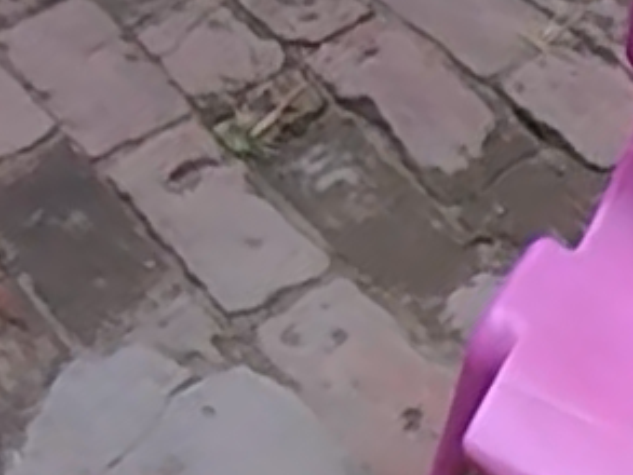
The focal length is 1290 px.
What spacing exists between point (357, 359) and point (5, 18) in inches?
22.66

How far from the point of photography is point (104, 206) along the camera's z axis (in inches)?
47.50

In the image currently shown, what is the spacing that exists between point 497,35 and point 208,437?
513 millimetres

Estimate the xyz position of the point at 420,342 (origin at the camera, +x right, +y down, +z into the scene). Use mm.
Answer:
(86, 87, 1070)

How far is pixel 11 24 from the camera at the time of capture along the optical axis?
136.8 cm

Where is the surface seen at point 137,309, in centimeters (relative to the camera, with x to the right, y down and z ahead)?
(-15.7, 6.3, 114.9)

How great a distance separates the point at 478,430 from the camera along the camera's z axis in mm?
728

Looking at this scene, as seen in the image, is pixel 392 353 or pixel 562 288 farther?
pixel 392 353

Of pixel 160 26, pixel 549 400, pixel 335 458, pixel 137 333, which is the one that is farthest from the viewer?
pixel 160 26

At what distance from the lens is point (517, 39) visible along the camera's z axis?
127.3 cm

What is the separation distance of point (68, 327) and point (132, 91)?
0.257 m

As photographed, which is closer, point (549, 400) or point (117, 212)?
point (549, 400)

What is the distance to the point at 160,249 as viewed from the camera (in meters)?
1.180

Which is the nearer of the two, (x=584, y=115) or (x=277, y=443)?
(x=277, y=443)

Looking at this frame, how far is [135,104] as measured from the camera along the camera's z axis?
1268 mm

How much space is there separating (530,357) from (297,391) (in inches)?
13.57

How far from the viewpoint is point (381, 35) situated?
4.255 feet

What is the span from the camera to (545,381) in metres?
0.750

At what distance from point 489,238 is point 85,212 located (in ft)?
1.221

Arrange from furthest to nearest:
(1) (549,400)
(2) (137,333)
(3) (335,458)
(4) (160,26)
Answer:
(4) (160,26), (2) (137,333), (3) (335,458), (1) (549,400)

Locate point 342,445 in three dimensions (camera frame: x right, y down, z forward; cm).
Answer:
(2.0, 16.2, 101.0)

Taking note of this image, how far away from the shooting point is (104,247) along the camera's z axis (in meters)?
1.191

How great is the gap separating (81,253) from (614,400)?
59.5 cm
